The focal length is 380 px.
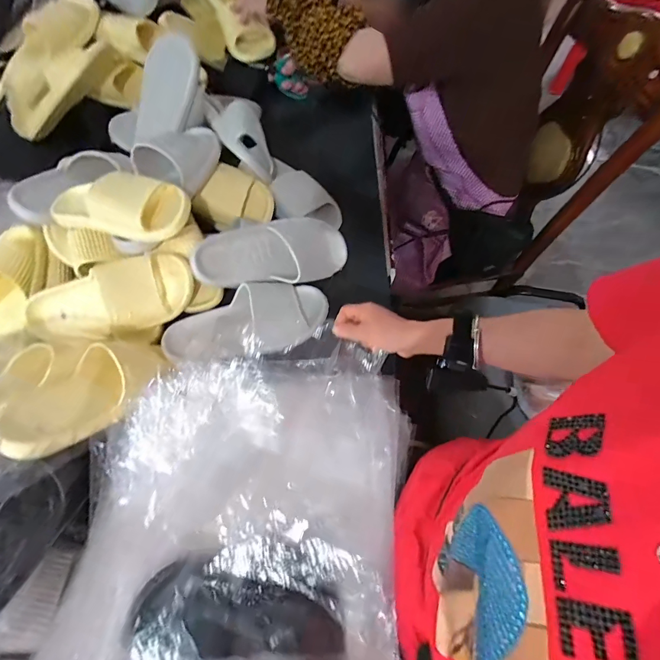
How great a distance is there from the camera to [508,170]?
1.17 metres

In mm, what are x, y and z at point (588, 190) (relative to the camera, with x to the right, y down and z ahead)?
(605, -328, 897)

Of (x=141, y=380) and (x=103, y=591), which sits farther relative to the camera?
(x=141, y=380)

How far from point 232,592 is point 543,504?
0.31 meters

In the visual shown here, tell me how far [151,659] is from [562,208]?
3.663 feet

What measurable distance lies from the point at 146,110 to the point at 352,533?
2.646 ft

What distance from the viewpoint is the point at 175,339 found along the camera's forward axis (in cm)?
60.5

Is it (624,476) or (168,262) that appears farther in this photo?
(168,262)

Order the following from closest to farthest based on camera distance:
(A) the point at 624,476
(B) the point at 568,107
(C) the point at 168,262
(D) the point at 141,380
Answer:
(A) the point at 624,476, (D) the point at 141,380, (C) the point at 168,262, (B) the point at 568,107

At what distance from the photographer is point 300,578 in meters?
0.37

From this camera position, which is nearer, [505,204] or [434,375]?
[434,375]

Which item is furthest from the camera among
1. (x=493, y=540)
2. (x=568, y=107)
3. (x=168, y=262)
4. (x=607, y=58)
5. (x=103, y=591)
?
(x=568, y=107)

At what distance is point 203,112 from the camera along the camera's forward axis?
717mm

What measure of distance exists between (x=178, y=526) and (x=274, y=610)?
15.3cm

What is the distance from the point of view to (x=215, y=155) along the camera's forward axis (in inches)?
25.64

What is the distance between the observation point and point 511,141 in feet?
3.45

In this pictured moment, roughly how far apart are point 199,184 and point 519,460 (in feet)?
2.01

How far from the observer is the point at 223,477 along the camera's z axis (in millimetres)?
465

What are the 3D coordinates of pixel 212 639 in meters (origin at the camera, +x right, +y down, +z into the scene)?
(-0.104, 0.272, 0.337)

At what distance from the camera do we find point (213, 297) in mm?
638

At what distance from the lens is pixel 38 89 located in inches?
30.03

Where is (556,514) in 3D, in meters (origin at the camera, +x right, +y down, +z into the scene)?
(0.104, 0.085, 0.177)

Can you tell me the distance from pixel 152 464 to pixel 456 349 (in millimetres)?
387
